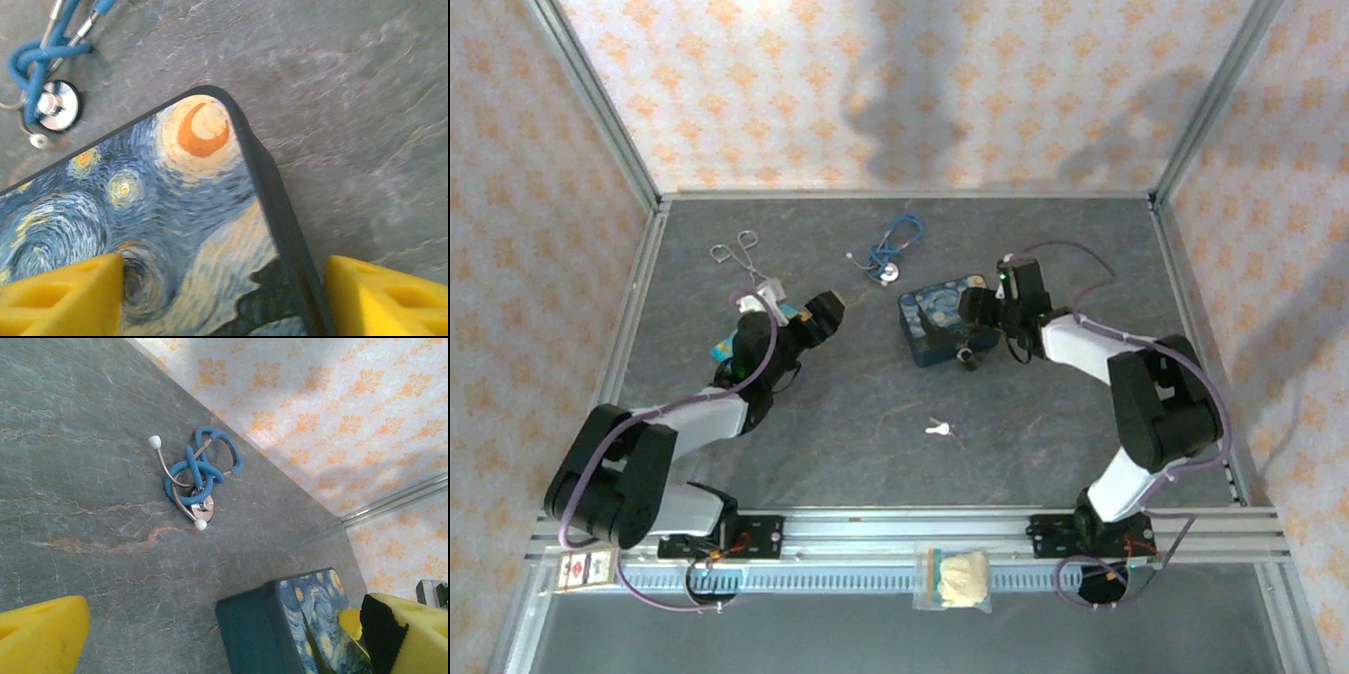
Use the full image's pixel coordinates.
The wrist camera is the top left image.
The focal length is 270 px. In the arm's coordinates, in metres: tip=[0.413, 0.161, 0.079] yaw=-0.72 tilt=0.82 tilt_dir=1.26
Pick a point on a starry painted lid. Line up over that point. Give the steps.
Starry painted lid: at (167, 202)
Where the gripper would land: (228, 268)
Gap right in the picture ≈ -0.016 m
Gap up in the picture ≈ 0.022 m
Picture right, in the arm's axes = (cos(yaw), sin(yaw)) = (cos(-0.72), sin(-0.72)) = (0.752, -0.659)
Picture up, in the arm's axes = (-sin(yaw), cos(yaw)) = (0.659, 0.752)
Move = gap right × picture right + gap up × picture up = -0.016 × (0.752, -0.659) + 0.022 × (0.659, 0.752) = (0.002, 0.027) m
New position = tip + move = (0.413, 0.161) + (0.002, 0.027) = (0.415, 0.188) m
Length of the move = √(0.002² + 0.027²) = 0.027 m
Already lined up (within 0.02 m)? 0.027 ≥ 0.02, so no
